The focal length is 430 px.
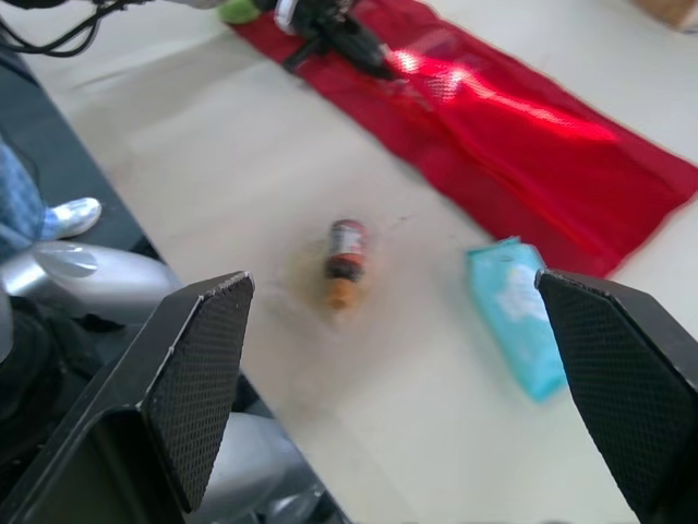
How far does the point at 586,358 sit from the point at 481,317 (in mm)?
195

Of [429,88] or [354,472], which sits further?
[429,88]

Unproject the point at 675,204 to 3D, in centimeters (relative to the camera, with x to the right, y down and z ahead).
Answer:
(23.7, -4.1, 31.0)

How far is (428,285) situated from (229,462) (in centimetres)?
24.2

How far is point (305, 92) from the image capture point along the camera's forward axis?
39.9cm

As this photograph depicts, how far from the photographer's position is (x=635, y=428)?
0.224 feet

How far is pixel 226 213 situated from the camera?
0.324 m

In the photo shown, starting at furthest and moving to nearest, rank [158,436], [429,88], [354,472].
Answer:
1. [429,88]
2. [354,472]
3. [158,436]

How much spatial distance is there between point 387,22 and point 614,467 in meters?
0.459

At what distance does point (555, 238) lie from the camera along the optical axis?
0.975ft

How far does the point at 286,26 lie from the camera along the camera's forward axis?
0.431 meters

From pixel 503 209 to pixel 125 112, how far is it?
34.6cm

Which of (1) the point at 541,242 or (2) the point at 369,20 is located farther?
(2) the point at 369,20

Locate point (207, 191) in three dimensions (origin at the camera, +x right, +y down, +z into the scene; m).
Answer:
(-0.115, -0.055, 0.336)

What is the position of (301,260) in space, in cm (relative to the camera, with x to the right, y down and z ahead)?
(-3.6, -0.1, 29.8)

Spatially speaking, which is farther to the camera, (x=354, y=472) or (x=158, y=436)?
(x=354, y=472)

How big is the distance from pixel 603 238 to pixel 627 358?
0.262 m

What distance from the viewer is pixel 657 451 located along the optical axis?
6.3 centimetres

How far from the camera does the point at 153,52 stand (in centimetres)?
43.9

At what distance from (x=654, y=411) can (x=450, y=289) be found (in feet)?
0.728

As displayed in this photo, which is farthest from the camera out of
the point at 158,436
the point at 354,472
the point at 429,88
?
the point at 429,88

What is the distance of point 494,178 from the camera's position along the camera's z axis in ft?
1.068

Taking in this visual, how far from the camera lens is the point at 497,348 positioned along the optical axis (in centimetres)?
26.3
